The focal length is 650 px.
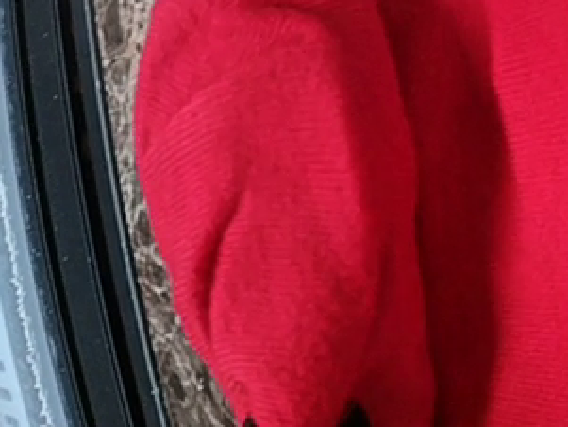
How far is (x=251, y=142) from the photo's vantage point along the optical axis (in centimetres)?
7.1

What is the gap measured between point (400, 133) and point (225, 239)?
0.91 inches

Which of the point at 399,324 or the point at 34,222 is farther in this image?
the point at 34,222

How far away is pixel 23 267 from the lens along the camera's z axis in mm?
190

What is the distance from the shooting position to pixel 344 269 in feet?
0.22

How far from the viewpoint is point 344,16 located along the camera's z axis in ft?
0.23

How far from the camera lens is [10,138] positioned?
0.19m

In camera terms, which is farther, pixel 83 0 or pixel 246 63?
pixel 83 0

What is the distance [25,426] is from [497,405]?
7.33 inches

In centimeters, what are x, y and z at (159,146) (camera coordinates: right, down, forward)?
(-1.5, -0.8, 7.8)

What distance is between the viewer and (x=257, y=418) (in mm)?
71

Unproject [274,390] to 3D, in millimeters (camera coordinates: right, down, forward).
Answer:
(-1, 19, 69)

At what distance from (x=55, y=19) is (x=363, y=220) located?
12.9 cm

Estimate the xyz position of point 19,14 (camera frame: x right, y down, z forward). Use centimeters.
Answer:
(-8.1, -6.1, 18.1)

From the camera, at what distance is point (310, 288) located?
2.66 inches

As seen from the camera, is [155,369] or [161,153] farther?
[155,369]

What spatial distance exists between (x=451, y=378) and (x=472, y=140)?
3.1cm

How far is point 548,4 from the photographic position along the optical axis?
2.53 inches

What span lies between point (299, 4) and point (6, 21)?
15.0 centimetres

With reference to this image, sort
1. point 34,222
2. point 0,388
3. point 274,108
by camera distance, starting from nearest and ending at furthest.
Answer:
point 274,108
point 34,222
point 0,388

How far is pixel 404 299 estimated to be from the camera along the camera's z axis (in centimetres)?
7.7

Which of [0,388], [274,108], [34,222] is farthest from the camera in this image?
[0,388]
